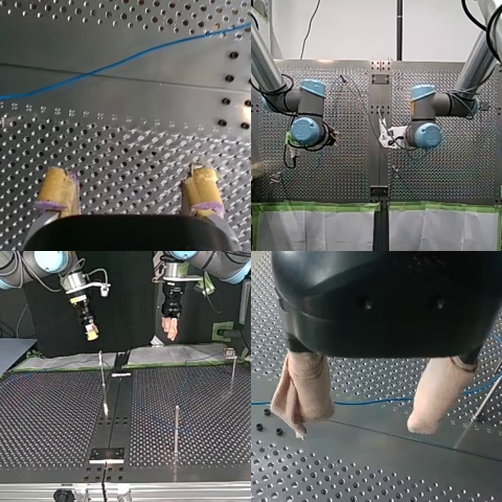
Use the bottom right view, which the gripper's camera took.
Q: Give me the depth of the desk at (383, 465). Give it in inches.
A: 18.8
Q: Give me the depth of the spot at (306, 460). Give it in inches.
A: 18.1
Q: Give me the depth of the spot at (440, 491). Give it in inches.
A: 18.3
Q: Give me the depth of the spot at (356, 421). Give it in inches.
A: 20.7
